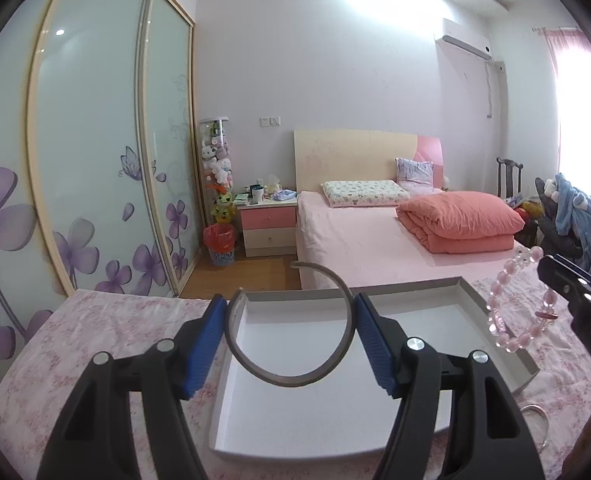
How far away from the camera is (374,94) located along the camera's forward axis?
182.0 centimetres

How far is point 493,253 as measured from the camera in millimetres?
991

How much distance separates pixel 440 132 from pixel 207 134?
2273 mm

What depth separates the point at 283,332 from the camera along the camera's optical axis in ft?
0.905

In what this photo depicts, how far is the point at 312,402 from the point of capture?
18.7cm

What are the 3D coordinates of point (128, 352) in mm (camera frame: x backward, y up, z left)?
(-224, -145, 212)

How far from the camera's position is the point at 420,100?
6.016ft

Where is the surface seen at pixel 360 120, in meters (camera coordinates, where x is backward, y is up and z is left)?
(-1.919, 1.083, -0.594)

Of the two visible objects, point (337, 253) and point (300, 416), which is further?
point (337, 253)

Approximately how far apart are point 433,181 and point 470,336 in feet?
7.273

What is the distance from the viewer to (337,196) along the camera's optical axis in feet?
5.503

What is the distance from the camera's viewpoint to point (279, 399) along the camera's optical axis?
0.191 meters

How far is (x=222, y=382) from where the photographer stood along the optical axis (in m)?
0.182

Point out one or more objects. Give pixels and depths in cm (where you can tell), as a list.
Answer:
- tray [428,322]: 26.9 cm
- bangle [292,335]

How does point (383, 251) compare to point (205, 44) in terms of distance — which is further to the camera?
point (205, 44)

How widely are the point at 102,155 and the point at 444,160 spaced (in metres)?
2.844

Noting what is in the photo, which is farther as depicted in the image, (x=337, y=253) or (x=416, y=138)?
(x=416, y=138)

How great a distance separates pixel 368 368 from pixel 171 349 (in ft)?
0.716
